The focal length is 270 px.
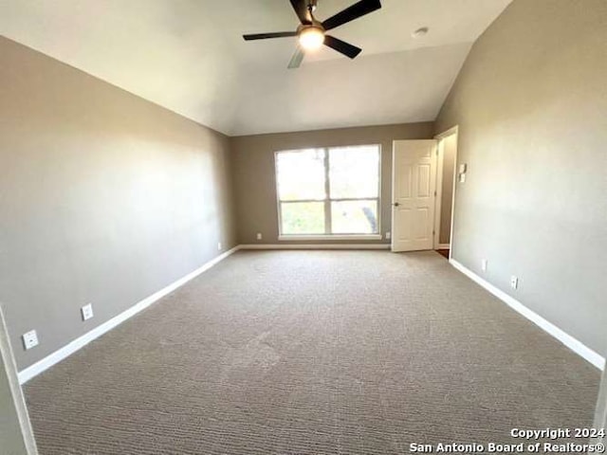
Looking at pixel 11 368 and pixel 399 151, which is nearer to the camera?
pixel 11 368

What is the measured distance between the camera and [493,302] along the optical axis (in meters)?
2.93

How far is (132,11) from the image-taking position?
7.38 ft

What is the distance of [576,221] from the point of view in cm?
210

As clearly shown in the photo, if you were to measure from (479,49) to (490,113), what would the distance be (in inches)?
35.0

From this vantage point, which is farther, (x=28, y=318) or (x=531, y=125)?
(x=531, y=125)

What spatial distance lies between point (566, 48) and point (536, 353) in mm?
2376

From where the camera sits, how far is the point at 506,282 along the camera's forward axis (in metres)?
2.93

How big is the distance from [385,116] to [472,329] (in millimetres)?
3803

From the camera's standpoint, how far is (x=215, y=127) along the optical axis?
482cm

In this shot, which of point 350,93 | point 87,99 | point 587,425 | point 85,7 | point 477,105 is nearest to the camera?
point 587,425

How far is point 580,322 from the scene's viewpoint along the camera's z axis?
6.83ft

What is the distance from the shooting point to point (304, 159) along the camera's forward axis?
552cm

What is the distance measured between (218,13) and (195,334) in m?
3.09

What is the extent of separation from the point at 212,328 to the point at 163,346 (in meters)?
0.43

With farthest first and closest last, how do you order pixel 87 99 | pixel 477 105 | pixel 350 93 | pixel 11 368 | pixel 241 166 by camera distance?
pixel 241 166 → pixel 350 93 → pixel 477 105 → pixel 87 99 → pixel 11 368

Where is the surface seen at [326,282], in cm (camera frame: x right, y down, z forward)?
(31, 75, 367)

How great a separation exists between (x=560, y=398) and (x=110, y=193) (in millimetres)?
3882

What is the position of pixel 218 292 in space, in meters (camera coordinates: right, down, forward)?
(-1.08, 0.83, 3.47)

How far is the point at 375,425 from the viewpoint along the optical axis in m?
1.53

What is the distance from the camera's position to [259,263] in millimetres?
4672

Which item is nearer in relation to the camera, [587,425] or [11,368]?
[11,368]

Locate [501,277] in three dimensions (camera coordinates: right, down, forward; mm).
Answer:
(2200, 554, 3033)
